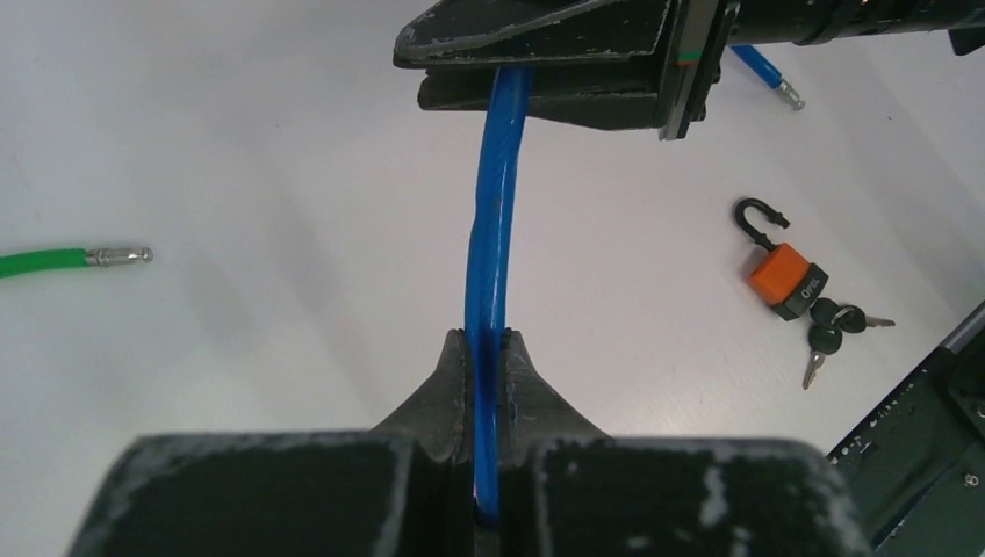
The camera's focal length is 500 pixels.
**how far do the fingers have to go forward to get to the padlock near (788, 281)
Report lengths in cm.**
Around 14.6 cm to go.

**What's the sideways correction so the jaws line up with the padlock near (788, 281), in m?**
From here, 0.215 m to the right.

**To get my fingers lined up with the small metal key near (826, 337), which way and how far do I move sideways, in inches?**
It's 9.8 in to the right.

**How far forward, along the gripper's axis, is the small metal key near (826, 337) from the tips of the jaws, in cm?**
About 12.0 cm along the axis.

